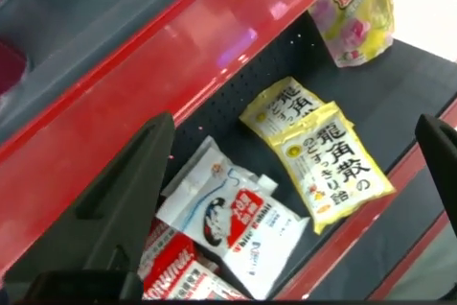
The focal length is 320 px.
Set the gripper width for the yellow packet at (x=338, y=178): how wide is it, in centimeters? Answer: 12.6 cm
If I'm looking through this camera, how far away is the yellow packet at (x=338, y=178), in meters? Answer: 0.487 m
